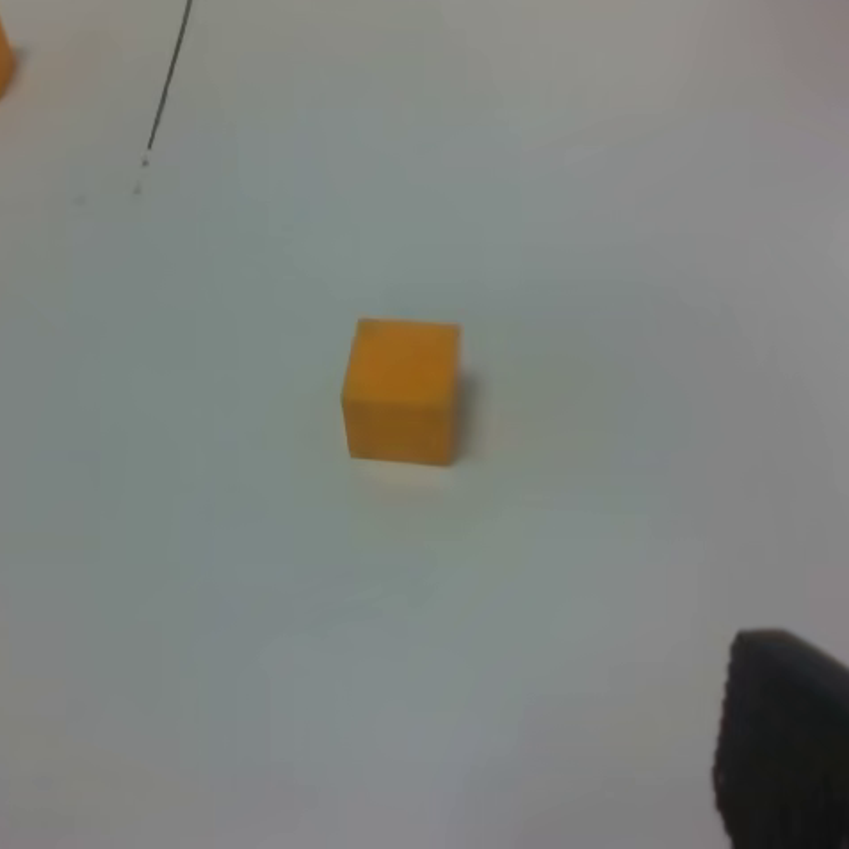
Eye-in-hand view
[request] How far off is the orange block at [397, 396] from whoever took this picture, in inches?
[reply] About 15.5 in
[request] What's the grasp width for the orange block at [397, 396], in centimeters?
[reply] About 4.1 cm
